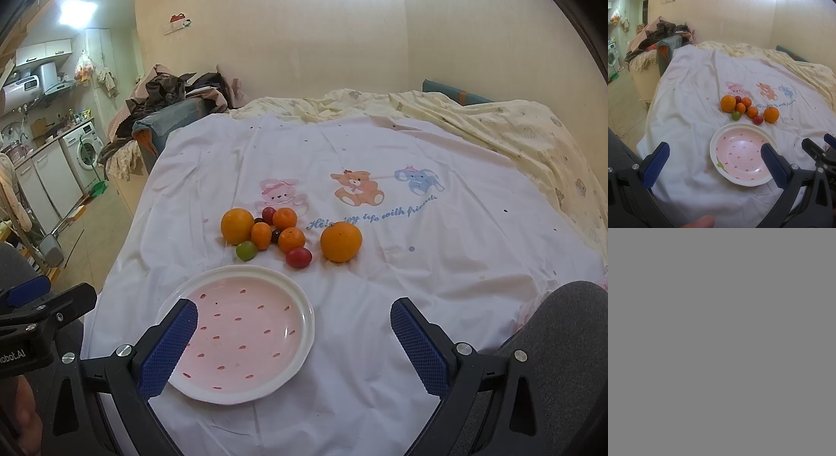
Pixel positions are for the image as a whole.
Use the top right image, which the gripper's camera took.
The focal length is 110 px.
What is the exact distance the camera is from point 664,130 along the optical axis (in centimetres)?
27.1

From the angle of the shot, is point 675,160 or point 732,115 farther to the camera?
point 732,115

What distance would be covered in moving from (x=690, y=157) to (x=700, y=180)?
0.197 ft

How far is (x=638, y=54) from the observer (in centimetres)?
54.8

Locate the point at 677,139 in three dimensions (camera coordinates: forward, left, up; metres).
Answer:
(0.256, 0.114, -0.066)

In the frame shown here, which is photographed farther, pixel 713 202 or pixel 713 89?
pixel 713 89

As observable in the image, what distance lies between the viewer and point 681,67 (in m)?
0.507

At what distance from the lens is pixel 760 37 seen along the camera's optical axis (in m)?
1.453

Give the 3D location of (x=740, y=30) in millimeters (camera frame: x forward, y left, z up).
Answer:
(1353, -327, 1356)

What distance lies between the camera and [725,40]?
4.764 ft

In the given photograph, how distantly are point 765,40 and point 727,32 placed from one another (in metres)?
0.720

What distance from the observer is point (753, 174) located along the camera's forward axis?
9.20 inches

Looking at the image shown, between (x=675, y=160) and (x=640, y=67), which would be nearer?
(x=675, y=160)

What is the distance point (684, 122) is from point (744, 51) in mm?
1102

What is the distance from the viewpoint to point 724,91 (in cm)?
47.1

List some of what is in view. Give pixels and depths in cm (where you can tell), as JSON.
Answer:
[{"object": "white cartoon-print sheet", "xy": [696, 98], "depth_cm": 39.8}, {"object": "pink strawberry-pattern plate", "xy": [749, 183], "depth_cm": 19.5}, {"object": "washing machine", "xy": [610, 58]}, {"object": "green fruit", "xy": [736, 116], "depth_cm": 36.4}, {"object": "yellow quilt", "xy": [819, 73]}, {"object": "red fruit", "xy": [757, 119], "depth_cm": 37.1}]

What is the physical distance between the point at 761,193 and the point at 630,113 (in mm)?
1308

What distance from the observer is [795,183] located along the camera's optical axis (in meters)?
0.049
